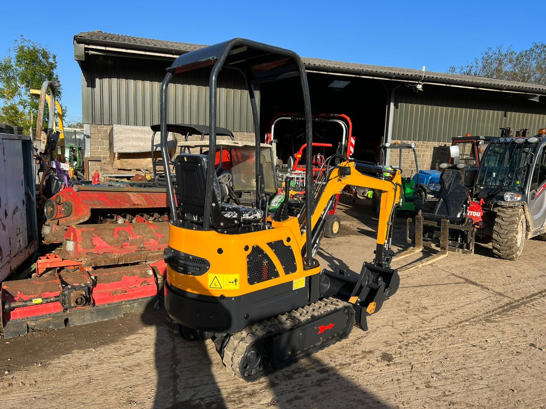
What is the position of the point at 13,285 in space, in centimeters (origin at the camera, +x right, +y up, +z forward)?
(-279, -87, 415)

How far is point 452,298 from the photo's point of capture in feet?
17.6

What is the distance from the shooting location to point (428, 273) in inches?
250

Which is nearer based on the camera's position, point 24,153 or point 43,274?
point 43,274

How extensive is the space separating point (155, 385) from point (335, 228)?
639cm

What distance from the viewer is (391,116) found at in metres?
14.0

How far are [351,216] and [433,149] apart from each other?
5.36 m

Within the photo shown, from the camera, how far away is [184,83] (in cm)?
1127

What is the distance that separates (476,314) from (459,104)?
12344mm

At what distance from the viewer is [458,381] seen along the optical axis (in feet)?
11.2

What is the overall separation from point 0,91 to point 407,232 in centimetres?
1825

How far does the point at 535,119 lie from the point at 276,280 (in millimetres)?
17544

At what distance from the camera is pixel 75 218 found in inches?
223

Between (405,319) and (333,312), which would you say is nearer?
(333,312)

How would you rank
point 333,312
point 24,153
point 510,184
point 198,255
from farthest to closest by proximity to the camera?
1. point 510,184
2. point 24,153
3. point 333,312
4. point 198,255

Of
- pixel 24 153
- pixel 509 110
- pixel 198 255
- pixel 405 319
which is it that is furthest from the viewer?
pixel 509 110

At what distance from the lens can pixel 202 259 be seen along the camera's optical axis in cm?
315

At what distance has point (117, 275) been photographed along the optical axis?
4707 mm

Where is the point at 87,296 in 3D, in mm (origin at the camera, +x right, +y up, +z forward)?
(-2101, -1046, 4371)

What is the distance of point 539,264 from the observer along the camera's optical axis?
23.3 feet

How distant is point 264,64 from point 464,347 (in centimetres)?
349

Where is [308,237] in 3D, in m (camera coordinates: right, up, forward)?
(0.33, -0.31, 3.63)

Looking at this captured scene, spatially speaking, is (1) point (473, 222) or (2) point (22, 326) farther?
(1) point (473, 222)
